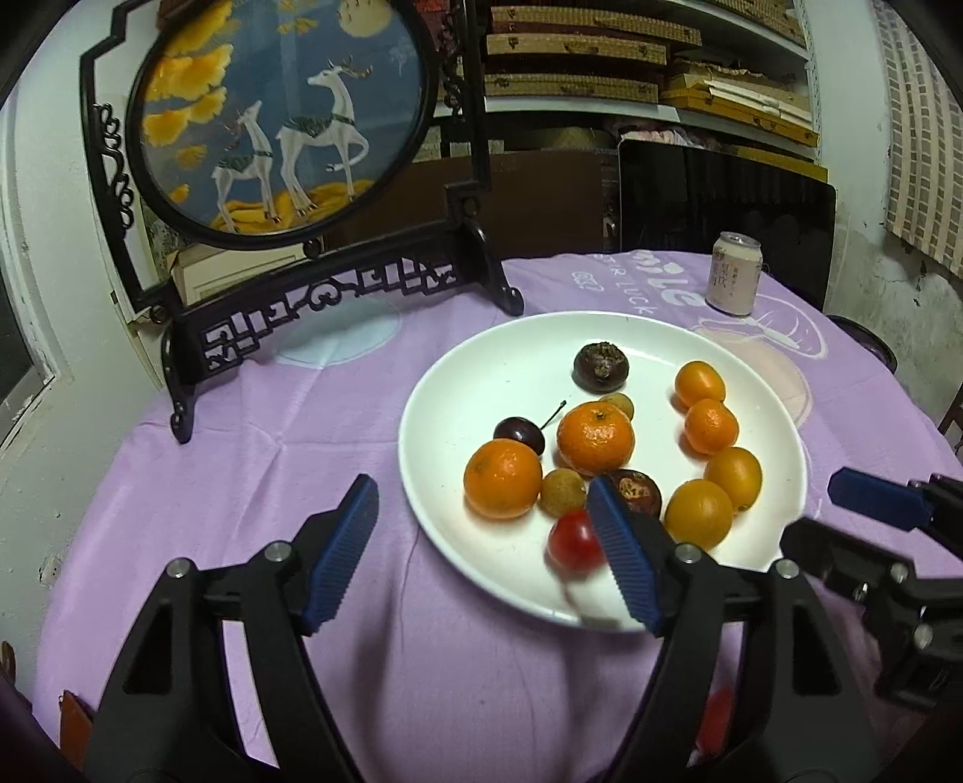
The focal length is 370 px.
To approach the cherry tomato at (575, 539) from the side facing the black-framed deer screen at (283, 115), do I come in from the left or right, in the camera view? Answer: left
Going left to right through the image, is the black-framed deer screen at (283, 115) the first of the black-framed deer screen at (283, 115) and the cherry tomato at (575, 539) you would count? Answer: yes
